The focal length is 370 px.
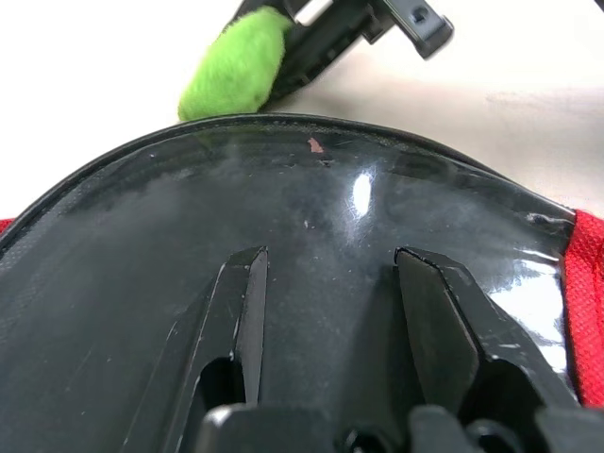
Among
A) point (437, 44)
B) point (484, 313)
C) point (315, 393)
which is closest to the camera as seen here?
point (484, 313)

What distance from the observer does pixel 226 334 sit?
0.210 ft

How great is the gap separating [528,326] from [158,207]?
0.398ft

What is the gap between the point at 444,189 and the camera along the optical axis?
0.129m

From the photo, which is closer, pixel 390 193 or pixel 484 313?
pixel 484 313

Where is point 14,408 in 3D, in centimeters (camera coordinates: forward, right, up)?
(9.4, -7.4, -4.6)

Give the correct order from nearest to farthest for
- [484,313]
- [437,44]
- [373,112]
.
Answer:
[484,313] < [437,44] < [373,112]

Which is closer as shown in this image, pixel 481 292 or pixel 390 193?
pixel 481 292

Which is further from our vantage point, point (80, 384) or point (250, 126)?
point (250, 126)

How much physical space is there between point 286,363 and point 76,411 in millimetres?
54

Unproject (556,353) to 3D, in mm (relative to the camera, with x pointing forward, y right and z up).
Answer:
(96, 67, -33)

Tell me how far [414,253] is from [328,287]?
2.7 cm

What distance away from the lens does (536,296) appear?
0.347 ft

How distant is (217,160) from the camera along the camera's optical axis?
5.48 inches

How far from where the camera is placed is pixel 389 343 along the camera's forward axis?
99 millimetres

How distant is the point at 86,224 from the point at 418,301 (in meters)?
0.109

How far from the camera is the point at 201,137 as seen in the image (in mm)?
141

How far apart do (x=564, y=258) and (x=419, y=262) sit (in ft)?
0.181

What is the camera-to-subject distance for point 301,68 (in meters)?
0.154

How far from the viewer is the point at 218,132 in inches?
5.59

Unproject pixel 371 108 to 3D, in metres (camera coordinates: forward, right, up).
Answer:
(0.176, 0.033, 0.057)

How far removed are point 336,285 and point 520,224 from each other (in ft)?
0.211

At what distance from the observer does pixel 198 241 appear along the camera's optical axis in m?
0.122
